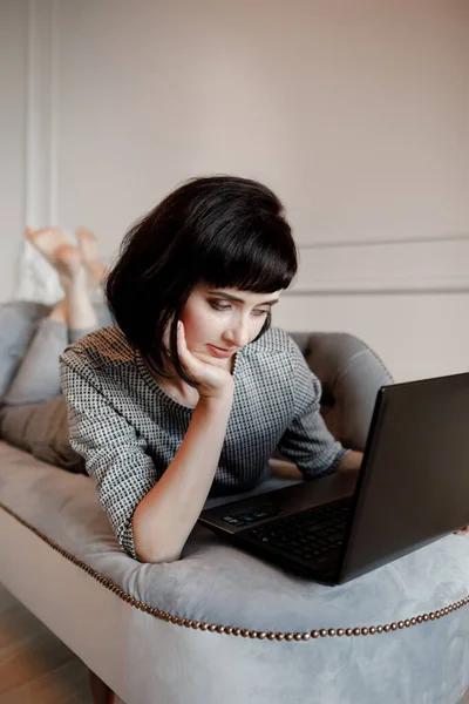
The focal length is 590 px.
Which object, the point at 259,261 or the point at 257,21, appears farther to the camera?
the point at 257,21

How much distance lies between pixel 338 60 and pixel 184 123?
0.82m

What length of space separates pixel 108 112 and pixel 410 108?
1.75 metres

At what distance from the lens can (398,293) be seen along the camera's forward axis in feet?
5.76

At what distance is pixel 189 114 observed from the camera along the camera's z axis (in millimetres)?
2438

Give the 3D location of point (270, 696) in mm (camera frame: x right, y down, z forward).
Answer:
(42, 404, 689)

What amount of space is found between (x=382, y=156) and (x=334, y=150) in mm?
182

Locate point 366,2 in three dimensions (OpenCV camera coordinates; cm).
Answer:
(40, -105, 176)

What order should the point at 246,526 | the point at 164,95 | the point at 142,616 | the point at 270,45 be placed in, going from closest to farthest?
the point at 142,616
the point at 246,526
the point at 270,45
the point at 164,95

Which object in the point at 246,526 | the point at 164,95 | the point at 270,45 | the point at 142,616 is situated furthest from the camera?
the point at 164,95

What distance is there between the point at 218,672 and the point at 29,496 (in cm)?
61

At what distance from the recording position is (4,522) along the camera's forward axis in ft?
3.85

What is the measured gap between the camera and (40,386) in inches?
67.7

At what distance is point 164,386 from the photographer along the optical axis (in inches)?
39.2

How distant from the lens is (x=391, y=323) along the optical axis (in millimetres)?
1779

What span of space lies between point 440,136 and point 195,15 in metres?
1.31

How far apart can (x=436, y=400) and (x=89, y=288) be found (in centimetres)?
170

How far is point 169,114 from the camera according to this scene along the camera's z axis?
8.35ft

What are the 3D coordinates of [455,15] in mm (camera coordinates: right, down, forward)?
(598, -909, 1589)

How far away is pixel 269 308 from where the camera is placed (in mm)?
910

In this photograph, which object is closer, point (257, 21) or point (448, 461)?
point (448, 461)

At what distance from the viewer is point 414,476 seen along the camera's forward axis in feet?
2.25

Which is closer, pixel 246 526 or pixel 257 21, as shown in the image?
pixel 246 526
